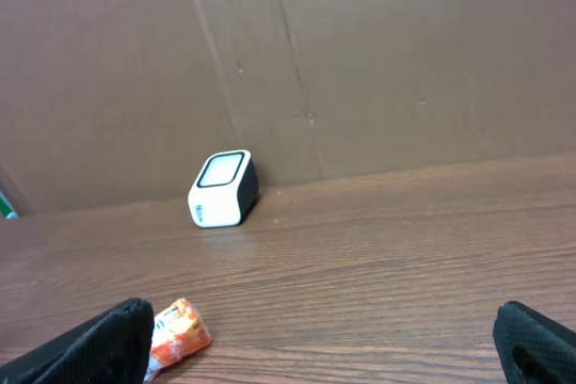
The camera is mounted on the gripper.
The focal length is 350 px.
[request] What's the camera depth reading for the orange packet?
[reply] 31.3 centimeters
[request] What's the left-right separation from the fingertips to the orange packet?
[reply] left 13.8 centimeters
